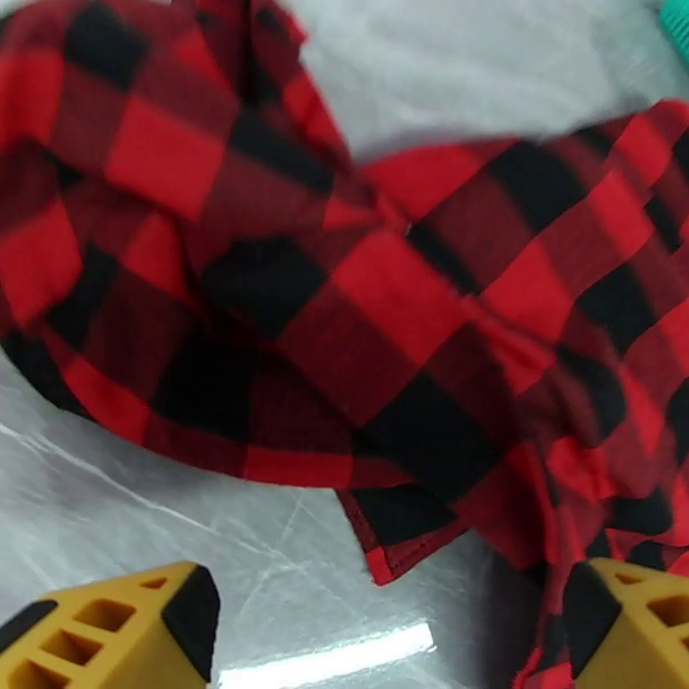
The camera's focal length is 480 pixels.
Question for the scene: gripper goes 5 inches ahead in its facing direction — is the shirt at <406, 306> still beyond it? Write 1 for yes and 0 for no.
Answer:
0
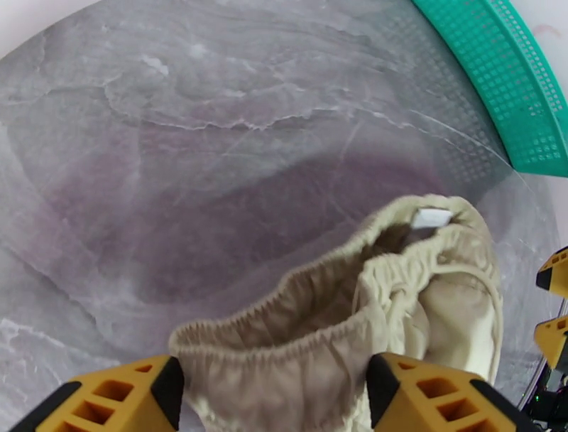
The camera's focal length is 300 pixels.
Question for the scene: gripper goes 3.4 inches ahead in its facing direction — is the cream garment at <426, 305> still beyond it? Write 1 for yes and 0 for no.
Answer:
0
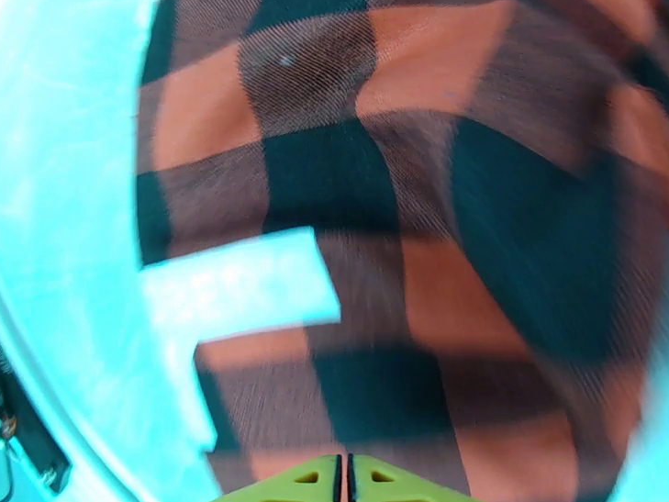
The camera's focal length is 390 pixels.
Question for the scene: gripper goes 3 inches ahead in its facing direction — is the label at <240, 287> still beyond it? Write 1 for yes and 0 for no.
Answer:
0
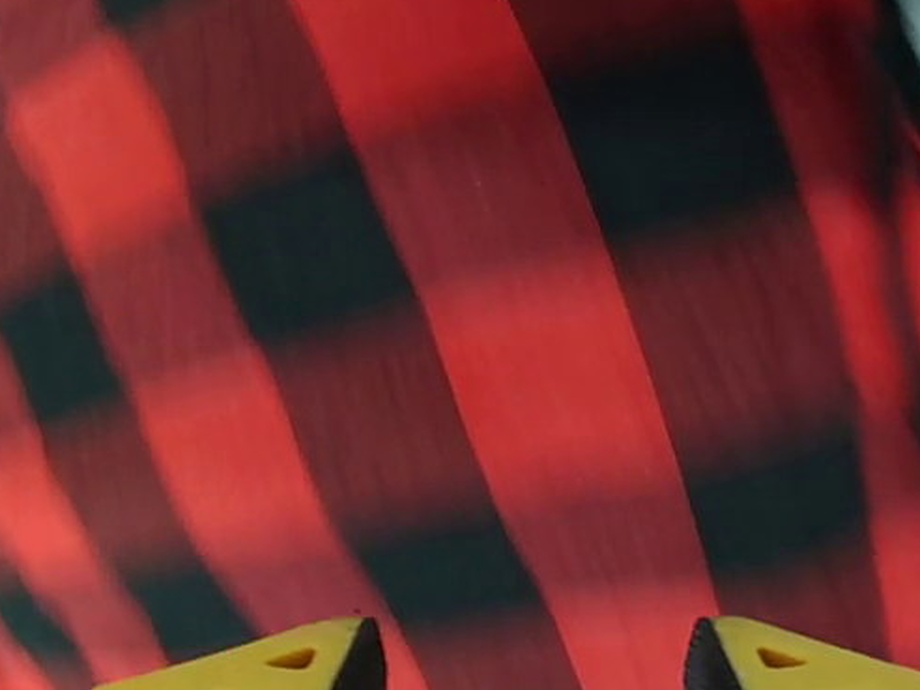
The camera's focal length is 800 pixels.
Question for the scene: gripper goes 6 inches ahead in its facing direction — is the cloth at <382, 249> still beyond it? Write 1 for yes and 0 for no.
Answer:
0
